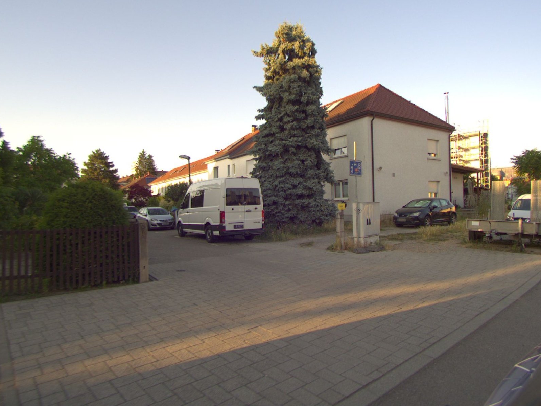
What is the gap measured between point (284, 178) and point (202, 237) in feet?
15.4

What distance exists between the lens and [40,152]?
1917cm

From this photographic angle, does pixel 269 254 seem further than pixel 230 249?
No

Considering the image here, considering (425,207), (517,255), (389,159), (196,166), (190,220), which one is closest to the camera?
(517,255)

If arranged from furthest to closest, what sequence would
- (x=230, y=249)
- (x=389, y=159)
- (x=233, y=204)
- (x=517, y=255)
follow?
(x=389, y=159) > (x=233, y=204) > (x=230, y=249) > (x=517, y=255)

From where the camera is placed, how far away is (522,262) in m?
8.33

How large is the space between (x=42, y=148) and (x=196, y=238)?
40.0 ft

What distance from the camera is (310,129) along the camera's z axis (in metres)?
16.4

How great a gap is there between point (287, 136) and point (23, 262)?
1255 cm

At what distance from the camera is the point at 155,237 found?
53.8ft

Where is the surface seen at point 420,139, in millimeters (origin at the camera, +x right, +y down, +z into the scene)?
(9435, -3841, 21475)

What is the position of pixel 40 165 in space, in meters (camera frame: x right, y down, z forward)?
(-13.54, -2.09, 19.13)

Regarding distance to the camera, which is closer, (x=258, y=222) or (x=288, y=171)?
(x=258, y=222)

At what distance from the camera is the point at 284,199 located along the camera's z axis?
1606 cm

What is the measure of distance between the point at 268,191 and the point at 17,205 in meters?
9.97

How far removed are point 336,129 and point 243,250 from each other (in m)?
12.5

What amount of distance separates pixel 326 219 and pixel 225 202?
18.5ft

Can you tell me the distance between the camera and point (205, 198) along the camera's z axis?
1391 centimetres

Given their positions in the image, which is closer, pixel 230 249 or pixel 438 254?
pixel 438 254

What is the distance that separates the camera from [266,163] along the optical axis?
16402 millimetres

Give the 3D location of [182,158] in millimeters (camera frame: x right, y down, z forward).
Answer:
(-5528, -2722, 20874)

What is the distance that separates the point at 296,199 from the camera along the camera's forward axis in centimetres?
1620

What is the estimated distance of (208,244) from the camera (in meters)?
12.7
